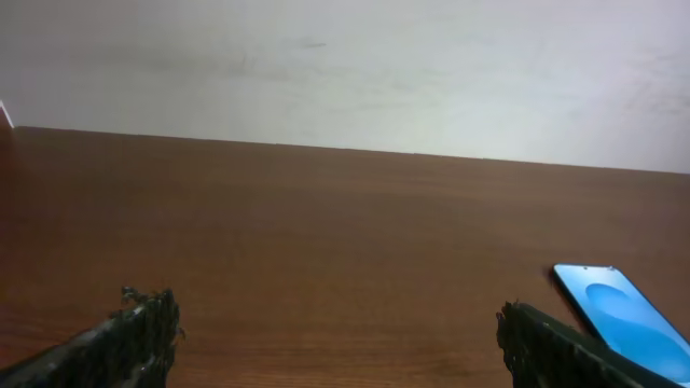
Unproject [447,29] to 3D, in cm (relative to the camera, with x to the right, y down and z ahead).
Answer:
(15.6, -25.2, 53.1)

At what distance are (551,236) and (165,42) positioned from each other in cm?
62.2

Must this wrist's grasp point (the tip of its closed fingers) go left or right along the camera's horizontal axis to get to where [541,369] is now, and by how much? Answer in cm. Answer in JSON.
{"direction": "right", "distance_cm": 4.6}

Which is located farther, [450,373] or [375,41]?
[375,41]

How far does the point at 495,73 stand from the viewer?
0.56 m

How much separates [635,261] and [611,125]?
0.998ft

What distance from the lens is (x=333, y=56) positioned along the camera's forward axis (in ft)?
1.81

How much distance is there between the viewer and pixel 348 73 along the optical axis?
1.852 ft

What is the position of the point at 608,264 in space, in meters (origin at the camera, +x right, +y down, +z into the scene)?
(0.306, 0.081, 0.403)

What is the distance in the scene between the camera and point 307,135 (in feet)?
2.02

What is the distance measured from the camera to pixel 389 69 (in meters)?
0.56

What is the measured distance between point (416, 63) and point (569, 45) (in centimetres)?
23.8

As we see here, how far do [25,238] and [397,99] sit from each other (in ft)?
1.70

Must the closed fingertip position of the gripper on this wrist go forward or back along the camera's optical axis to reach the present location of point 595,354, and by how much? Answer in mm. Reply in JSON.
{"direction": "back", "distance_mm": 27}

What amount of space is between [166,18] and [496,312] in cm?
58.9

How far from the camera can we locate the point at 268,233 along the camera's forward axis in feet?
1.33

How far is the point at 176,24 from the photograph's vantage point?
52.5cm

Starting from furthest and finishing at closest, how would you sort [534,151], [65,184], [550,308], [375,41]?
[534,151]
[375,41]
[65,184]
[550,308]

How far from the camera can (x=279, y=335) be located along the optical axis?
0.29 metres

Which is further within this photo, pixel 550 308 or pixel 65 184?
pixel 65 184

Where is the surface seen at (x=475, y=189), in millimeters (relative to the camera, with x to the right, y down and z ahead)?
(201, -8, 539)

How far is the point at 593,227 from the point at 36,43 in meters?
0.86

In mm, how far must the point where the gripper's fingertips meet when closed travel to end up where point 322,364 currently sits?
201

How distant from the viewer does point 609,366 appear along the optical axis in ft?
0.21

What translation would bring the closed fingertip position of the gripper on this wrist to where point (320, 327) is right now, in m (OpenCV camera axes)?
(-0.020, 0.080, 0.205)

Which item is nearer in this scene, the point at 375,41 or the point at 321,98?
the point at 375,41

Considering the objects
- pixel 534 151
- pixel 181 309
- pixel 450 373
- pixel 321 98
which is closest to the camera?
pixel 450 373
